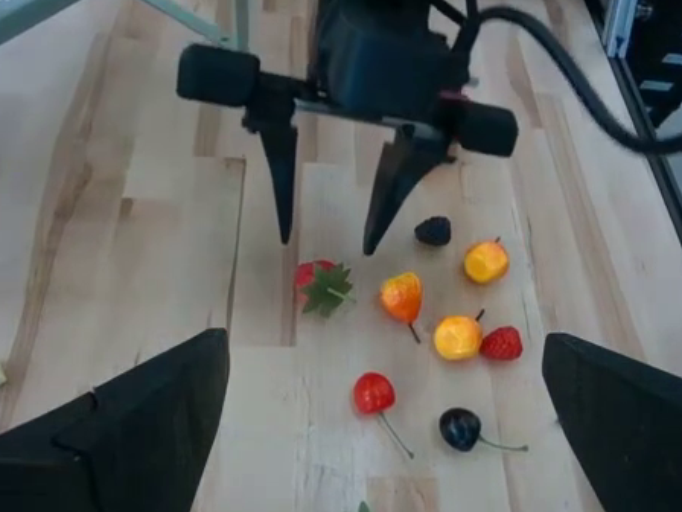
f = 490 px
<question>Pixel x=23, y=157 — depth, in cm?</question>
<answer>36.8 centimeters.</answer>
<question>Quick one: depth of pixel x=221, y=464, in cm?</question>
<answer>28.3 centimeters.</answer>
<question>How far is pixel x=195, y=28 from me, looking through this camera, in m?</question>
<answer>0.456 meters.</answer>
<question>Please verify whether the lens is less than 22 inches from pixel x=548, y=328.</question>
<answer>Yes.</answer>
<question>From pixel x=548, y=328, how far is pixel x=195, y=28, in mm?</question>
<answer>400 millimeters.</answer>
